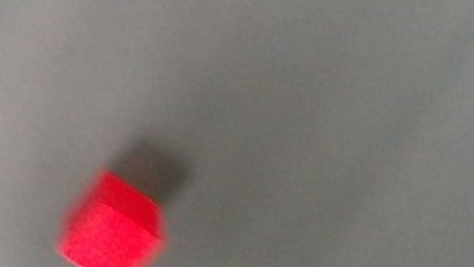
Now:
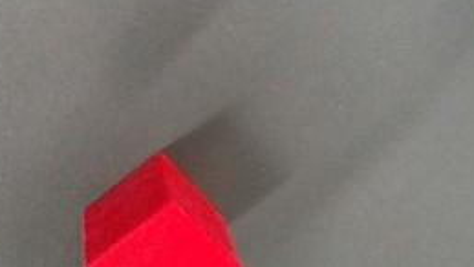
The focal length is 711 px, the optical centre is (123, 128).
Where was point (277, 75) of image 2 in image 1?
[171, 103]
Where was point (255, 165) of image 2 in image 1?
[175, 163]
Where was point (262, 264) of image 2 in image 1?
[201, 228]
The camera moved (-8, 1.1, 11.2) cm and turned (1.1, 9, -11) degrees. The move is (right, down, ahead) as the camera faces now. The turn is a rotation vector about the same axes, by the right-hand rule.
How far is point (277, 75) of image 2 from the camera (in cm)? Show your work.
Same point in image 1: (171, 103)
Lens distortion: small
With the camera's turn undone = (171, 103) rotated by (-1.1, -9, 11) degrees = (62, 115)
Shift in x = 62 − 277 = -215 px
Pixels from centre = 62 − 123 = -61 px
Depth = (focal length × move right − pixels from centre × move ahead) / shift = (711 × (-8) − (-61) × 11.2) / (-215) = (-5688 − (-683.2)) / (-215) = -5004.8 / (-215) = 23.3 cm
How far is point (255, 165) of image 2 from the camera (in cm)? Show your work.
Same point in image 1: (175, 163)
Lens distortion: small
With the camera's turn undone = (175, 163) rotated by (-1.1, -9, 11) degrees = (55, 175)
Shift in x = 55 − 255 = -200 px
Pixels from centre = 55 − 123 = -68 px
Depth = (focal length × move right − pixels from centre × move ahead) / shift = (711 × (-8) − (-68) × 11.2) / (-200) = (-5688 − (-761.6)) / (-200) = -4926.4 / (-200) = 24.6 cm
